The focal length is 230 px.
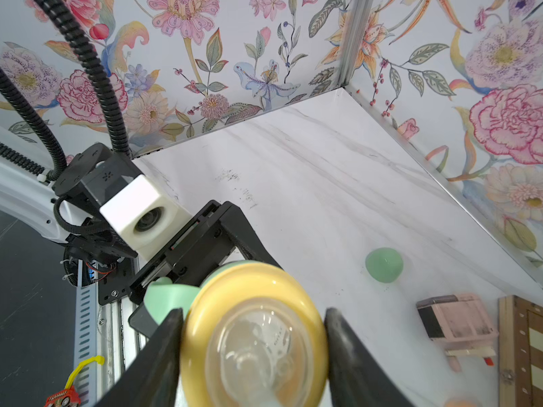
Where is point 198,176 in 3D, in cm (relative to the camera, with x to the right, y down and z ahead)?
(-19.4, -6.7, 58.5)

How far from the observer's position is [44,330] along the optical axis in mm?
410

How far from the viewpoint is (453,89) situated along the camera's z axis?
0.52m

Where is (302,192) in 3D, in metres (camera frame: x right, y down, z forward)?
(0.073, -0.027, 0.562)

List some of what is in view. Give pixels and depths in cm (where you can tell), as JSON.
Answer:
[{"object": "mint-green dome cap", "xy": [384, 264], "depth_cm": 43.9}, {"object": "pink perfume bottle", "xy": [456, 324], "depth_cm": 38.1}, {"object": "yellow nipple ring", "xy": [251, 282]}]

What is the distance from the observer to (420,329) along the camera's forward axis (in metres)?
0.43

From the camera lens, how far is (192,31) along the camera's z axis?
1.665ft

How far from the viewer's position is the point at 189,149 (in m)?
0.63

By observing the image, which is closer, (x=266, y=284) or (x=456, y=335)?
(x=266, y=284)

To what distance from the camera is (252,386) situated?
0.08 metres

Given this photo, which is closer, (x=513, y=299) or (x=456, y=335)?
(x=456, y=335)

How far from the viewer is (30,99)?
46.7cm

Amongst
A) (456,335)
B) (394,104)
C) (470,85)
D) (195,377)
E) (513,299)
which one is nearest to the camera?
(195,377)

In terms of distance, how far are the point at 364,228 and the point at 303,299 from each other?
1.548ft

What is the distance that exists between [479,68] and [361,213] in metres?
0.34

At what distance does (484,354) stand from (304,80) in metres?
0.72

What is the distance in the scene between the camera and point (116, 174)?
0.396 ft
